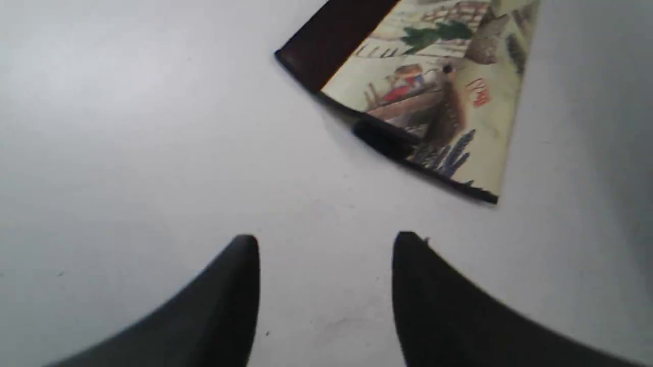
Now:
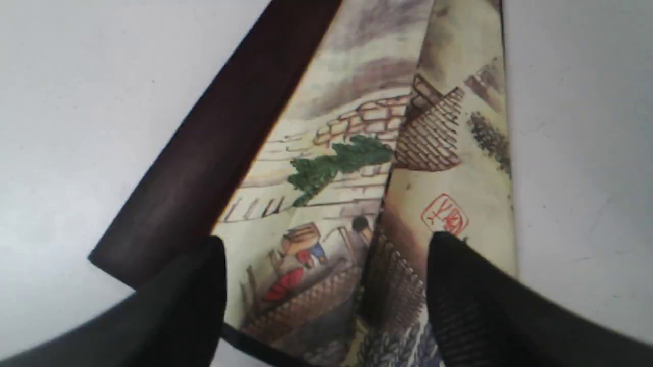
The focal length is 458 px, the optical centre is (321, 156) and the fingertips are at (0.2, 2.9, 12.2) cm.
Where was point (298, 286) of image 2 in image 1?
[406, 95]
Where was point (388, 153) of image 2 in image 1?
[471, 35]
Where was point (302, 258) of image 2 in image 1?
[409, 81]
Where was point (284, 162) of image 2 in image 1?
[399, 28]
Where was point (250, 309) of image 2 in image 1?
[373, 103]
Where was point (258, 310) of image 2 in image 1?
[379, 103]
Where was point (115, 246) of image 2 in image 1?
[289, 52]
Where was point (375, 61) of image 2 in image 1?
out of view
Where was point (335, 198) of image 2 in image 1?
[434, 53]
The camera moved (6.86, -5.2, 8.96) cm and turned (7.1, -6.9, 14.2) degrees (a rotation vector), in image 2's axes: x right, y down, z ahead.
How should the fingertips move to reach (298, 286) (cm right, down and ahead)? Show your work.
In image 1: (406, 95)
Lens distortion: small
Corrected for the turn = (406, 95) rotated by (-7.1, 6.9, -14.2) degrees = (452, 125)
Parallax in y = 125 - 286 = -161 px
Pixels from centre = 125 - 156 = -31 px
Depth = (focal length × move down - pixels from centre × move ahead) / parallax = (458 × (-5.2) - (-31) × 8.96) / (-161) = (-2381.6 - (-277.76)) / (-161) = -2103.84 / (-161) = 13.1 cm
Right of the camera = (x - centre x) × depth / focal length = (298 - 321) × 13.1 / 458 = -0.7 cm
Down from the camera = (y - centre y) × depth / focal length = (286 - 156) × 13.1 / 458 = 3.7 cm
Offset = (right, down, depth) - fingertips = (-0.7, 3.7, 13.1) - (0.2, 2.9, 12.2) = (-0.9, 0.8, 0.9) cm
Would the fingertips close on that exact spot? maybe
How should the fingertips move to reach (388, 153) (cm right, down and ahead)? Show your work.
In image 1: (471, 35)
Lens distortion: small
Corrected for the turn = (471, 35) rotated by (-7.1, 6.9, -14.2) degrees = (500, 50)
Parallax in x = 500 - 388 = 112 px
Pixels from centre = 500 - 321 = 179 px
Depth = (focal length × move right - pixels from centre × move ahead) / parallax = (458 × 6.86 - 179 × 8.96) / 112 = (3141.88 - 1603.84) / 112 = 1538.04 / 112 = 13.7 cm
Right of the camera = (x - centre x) × depth / focal length = (388 - 321) × 13.7 / 458 = 2.0 cm
Down from the camera = (y - centre y) × depth / focal length = (153 - 156) × 13.7 / 458 = -0.1 cm
Offset = (right, down, depth) - fingertips = (2.0, -0.1, 13.7) - (0.2, 2.9, 12.2) = (1.8, -3.0, 1.5) cm
Would the fingertips close on that exact spot? no
